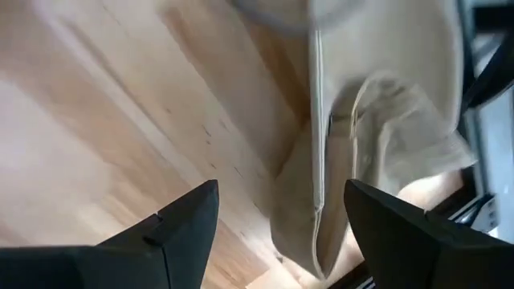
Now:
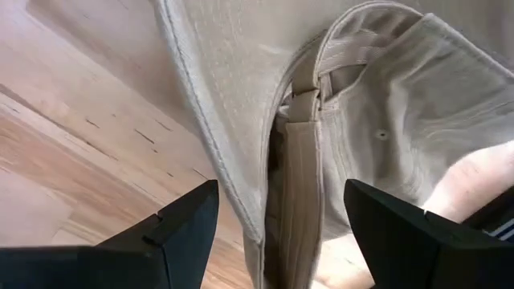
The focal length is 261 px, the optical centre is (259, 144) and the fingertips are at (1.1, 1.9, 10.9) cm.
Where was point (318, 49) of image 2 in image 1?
[354, 94]
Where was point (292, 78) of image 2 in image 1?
[334, 108]
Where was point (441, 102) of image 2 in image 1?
[408, 141]
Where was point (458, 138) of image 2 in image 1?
[409, 170]
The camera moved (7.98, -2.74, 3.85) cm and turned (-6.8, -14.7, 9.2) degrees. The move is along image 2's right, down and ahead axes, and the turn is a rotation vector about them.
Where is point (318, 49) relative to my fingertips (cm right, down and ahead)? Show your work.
Match in image 1: (354, 94)
Lens distortion: small
Without the rotation = (354, 94) rotated by (6.8, 14.7, -9.2) degrees = (431, 28)
Shift in x = 431 - 318 = 113 px
Pixels from centre = 431 - 259 = 172 px
Depth = (focal length * move right - pixels from centre * move ahead) / shift = (261 * 7.98 - 172 * 3.85) / 113 = (2082.78 - 662.2) / 113 = 1420.58 / 113 = 12.6 cm
Right of the camera = (x - centre x) * depth / focal length = (318 - 259) * 12.6 / 261 = 2.8 cm
Down from the camera = (y - centre y) * depth / focal length = (49 - 144) * 12.6 / 261 = -4.6 cm
From the fingertips = (right, down, depth) - fingertips = (2.8, -4.6, 12.6) - (1.1, 1.9, 10.9) = (1.7, -6.5, 1.7) cm
Between the fingers? no
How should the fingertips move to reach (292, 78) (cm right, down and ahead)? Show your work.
Match in image 1: (334, 108)
Lens distortion: small
Without the rotation = (334, 108) rotated by (6.8, 14.7, -9.2) degrees = (407, 50)
Shift in x = 407 - 292 = 115 px
Pixels from centre = 407 - 259 = 148 px
Depth = (focal length * move right - pixels from centre * move ahead) / shift = (261 * 7.98 - 148 * 3.85) / 115 = (2082.78 - 569.8) / 115 = 1512.98 / 115 = 13.2 cm
Right of the camera = (x - centre x) * depth / focal length = (292 - 259) * 13.2 / 261 = 1.7 cm
Down from the camera = (y - centre y) * depth / focal length = (78 - 144) * 13.2 / 261 = -3.3 cm
From the fingertips = (right, down, depth) - fingertips = (1.7, -3.3, 13.2) - (1.1, 1.9, 10.9) = (0.6, -5.2, 2.3) cm
Between the fingers? no
